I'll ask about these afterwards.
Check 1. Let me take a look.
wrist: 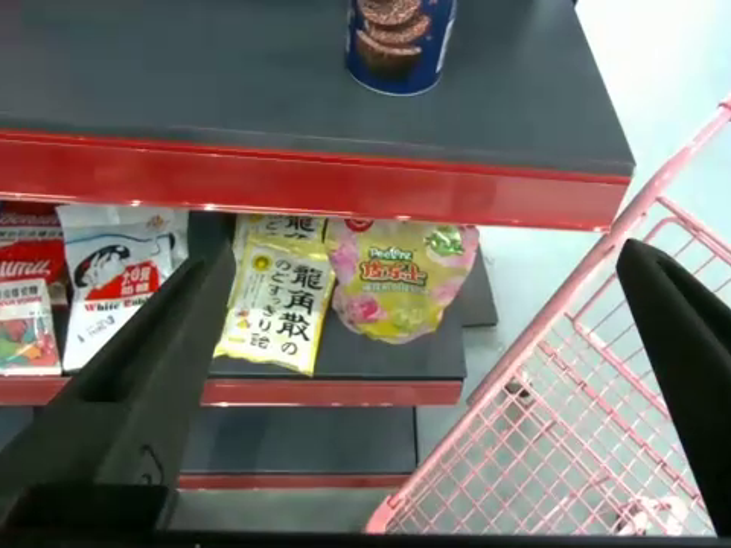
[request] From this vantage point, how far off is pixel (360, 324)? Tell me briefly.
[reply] 65.7 centimeters or so.
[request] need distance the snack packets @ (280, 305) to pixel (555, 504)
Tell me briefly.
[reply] About 79.1 centimeters.
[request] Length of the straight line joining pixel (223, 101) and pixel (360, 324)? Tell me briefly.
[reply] Estimated: 40.5 centimeters.
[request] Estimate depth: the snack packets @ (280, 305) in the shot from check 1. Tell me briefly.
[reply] Approximately 66.8 centimeters.
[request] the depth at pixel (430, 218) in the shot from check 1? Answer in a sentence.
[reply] It's 31.4 centimeters away.
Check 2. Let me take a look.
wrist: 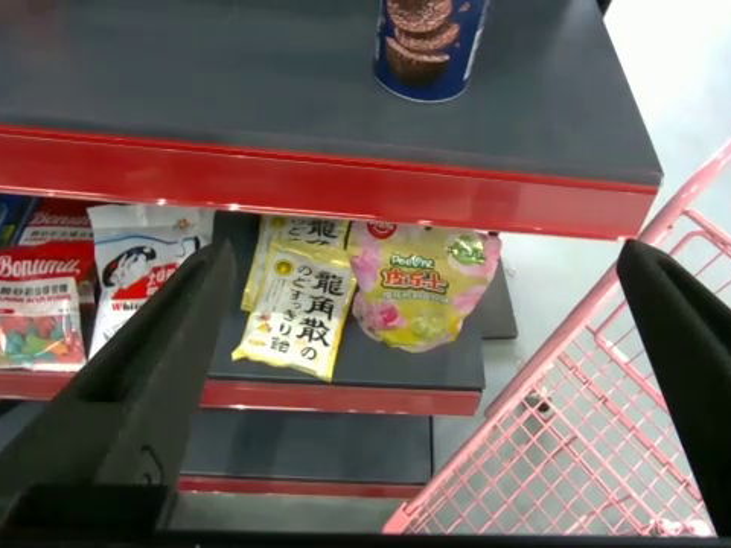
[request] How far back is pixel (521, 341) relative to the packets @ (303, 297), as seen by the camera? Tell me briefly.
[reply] Approximately 63.1 centimeters.
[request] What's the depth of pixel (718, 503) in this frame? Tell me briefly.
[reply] 8.5 centimeters from the camera.
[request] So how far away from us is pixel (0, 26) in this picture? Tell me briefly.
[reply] Somewhere near 32.8 centimeters.
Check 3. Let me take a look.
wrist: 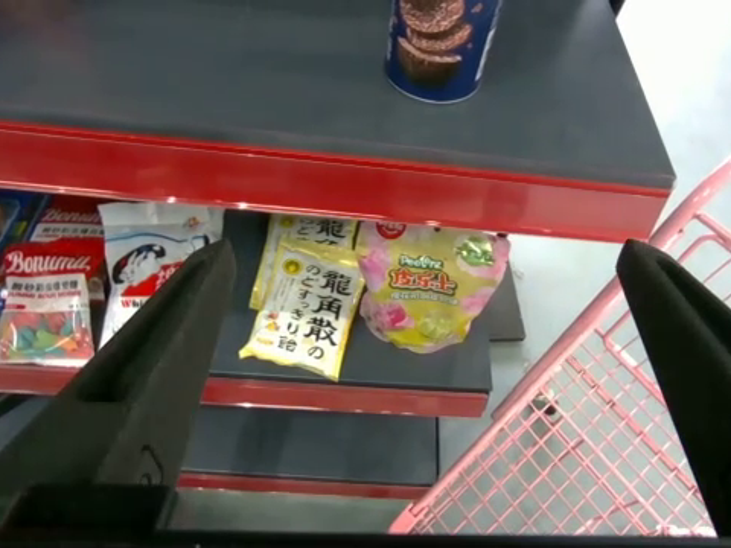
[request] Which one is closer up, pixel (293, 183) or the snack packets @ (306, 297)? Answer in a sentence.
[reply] It looks like pixel (293, 183) is nearer.
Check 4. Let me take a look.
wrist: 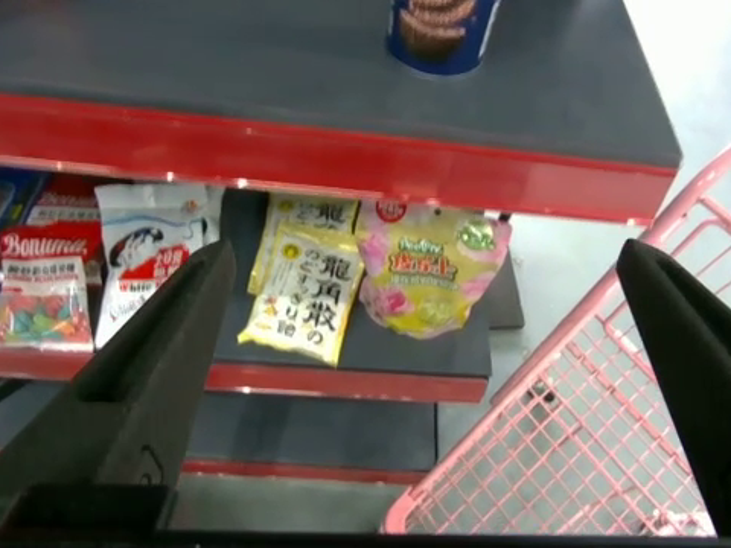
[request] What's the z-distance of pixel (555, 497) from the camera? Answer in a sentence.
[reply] It's roughly 104.9 centimeters from the lens.
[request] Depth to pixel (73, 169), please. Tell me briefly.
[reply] 29.9 centimeters from the camera.
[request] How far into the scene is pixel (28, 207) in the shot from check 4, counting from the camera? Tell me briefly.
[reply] 71.9 centimeters from the camera.
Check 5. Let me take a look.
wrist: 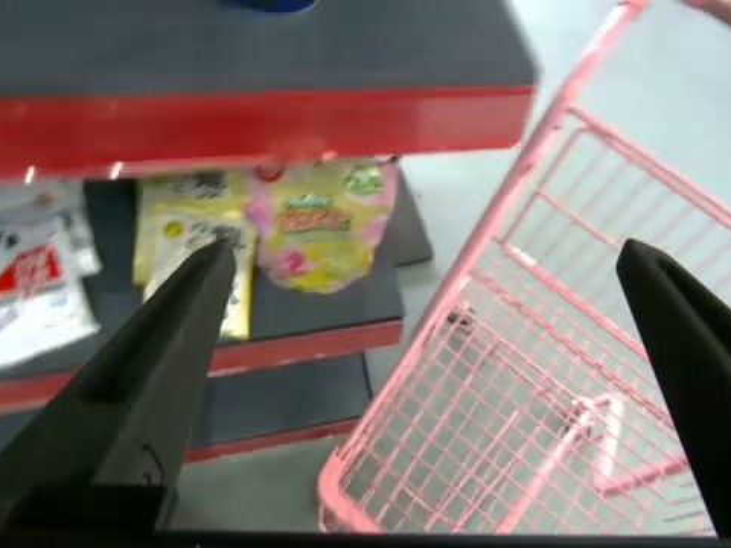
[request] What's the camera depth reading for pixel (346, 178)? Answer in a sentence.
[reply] I'd estimate 53.2 centimeters.
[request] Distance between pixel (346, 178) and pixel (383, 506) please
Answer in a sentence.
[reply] It comes to 73.4 centimeters.
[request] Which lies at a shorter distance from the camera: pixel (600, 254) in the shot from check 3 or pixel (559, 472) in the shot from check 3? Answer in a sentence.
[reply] Pixel (559, 472) in the shot from check 3 is in front.
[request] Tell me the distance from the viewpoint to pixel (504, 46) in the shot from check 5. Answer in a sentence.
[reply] It's roughly 30.0 centimeters from the lens.
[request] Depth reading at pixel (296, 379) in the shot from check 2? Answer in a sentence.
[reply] It's 64.6 centimeters away.
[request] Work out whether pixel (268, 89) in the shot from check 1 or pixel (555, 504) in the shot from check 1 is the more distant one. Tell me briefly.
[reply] pixel (555, 504) in the shot from check 1
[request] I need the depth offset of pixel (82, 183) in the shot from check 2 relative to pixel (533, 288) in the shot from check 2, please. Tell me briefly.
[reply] -110.1 centimeters.
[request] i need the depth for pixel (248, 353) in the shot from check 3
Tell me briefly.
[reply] Looks like 65.2 centimeters.
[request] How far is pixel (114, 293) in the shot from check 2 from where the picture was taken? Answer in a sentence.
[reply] That's 65.4 centimeters.
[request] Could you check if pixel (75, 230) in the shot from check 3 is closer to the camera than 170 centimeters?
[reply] yes
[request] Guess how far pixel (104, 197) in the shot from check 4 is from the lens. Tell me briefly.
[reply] Maybe 68.3 centimeters.
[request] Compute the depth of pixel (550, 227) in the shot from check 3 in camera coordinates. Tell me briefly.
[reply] Looks like 31.4 centimeters.
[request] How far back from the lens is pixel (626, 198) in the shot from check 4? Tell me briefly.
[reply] Approximately 30.7 centimeters.
